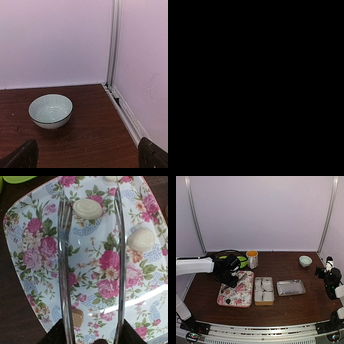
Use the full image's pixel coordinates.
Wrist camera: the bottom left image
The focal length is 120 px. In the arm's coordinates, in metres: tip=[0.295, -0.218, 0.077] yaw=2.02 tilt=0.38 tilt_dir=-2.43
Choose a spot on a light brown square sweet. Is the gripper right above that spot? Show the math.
Light brown square sweet: pixel (77, 317)
Going straight down, the gripper lands at: (96, 300)
Gap right in the picture ~ -0.026 m
Gap up in the picture ~ -0.025 m
Picture right, in the arm's axes = (cos(yaw), sin(yaw)) = (cos(2.02), sin(2.02)) = (-0.434, 0.901)
Picture up, in the arm's axes = (-sin(yaw), cos(yaw)) = (-0.901, -0.434)
Move = gap right * picture right + gap up * picture up = -0.026 * (-0.434, 0.901) + (-0.025) * (-0.901, -0.434) = (0.034, -0.013) m
Target = tip + move = (0.295, -0.218) + (0.034, -0.013) = (0.329, -0.231) m
Length of the move = sqrt(0.034**2 + (-0.013)**2) = 0.036 m
Lined up (within 0.02 m)? 0.036 >= 0.02, so no
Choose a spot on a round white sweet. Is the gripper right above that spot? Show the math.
Round white sweet: pixel (87, 209)
Going straight down, the gripper lands at: (96, 300)
Gap right in the picture ~ -0.011 m
Gap up in the picture ~ 0.116 m
Picture right, in the arm's axes = (cos(yaw), sin(yaw)) = (cos(2.02), sin(2.02)) = (-0.434, 0.901)
Picture up, in the arm's axes = (-sin(yaw), cos(yaw)) = (-0.901, -0.434)
Move = gap right * picture right + gap up * picture up = -0.011 * (-0.434, 0.901) + 0.116 * (-0.901, -0.434) = (-0.100, -0.060) m
Target = tip + move = (0.295, -0.218) + (-0.100, -0.060) = (0.195, -0.278) m
Length of the move = sqrt((-0.100)**2 + (-0.060)**2) = 0.117 m
Lined up (within 0.02 m)? 0.117 >= 0.02, so no
